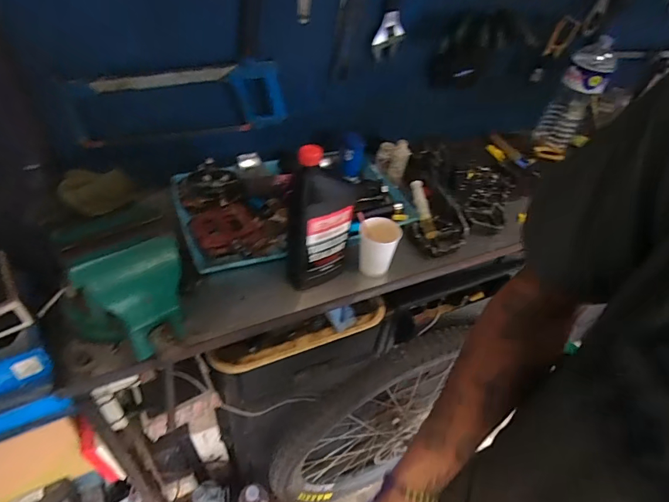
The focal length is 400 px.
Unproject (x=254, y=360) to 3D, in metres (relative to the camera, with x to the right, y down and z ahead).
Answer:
(-0.141, 0.195, 0.709)

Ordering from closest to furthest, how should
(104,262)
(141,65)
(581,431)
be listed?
(581,431) < (104,262) < (141,65)

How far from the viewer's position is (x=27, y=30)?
0.569 metres

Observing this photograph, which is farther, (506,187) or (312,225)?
(506,187)

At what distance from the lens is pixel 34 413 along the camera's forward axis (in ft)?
2.500

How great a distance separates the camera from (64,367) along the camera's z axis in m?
0.556

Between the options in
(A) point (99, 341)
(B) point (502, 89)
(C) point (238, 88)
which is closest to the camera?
(A) point (99, 341)

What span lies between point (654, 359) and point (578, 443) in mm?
80

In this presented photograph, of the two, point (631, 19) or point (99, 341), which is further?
point (631, 19)

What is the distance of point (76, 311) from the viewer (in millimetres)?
564

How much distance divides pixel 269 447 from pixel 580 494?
95.0 cm

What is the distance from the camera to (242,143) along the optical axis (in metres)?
0.848

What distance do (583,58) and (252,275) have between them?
1027 mm

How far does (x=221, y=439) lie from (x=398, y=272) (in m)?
0.668

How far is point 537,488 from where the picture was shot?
0.288 metres

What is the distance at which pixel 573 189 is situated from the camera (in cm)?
29.7

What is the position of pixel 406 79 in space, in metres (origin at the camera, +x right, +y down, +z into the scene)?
(0.169, -0.405, 0.945)

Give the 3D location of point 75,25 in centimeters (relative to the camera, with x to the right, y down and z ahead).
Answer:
(-38.4, -33.5, 59.5)

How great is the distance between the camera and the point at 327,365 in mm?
887

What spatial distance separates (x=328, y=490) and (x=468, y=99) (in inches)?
46.19

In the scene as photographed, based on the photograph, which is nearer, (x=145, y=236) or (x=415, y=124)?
(x=145, y=236)

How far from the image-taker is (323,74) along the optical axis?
83.1cm

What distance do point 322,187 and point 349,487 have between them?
104.7 cm
